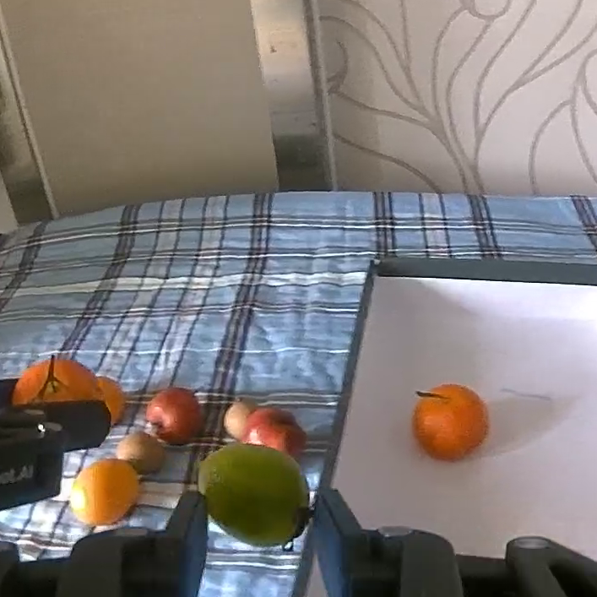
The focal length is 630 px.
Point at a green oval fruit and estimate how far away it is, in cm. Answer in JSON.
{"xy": [253, 490], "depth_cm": 14.4}
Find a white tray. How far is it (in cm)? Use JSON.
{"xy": [549, 341], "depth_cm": 37.3}
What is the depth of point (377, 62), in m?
0.61
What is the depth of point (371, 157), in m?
0.68
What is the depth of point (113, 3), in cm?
56.6
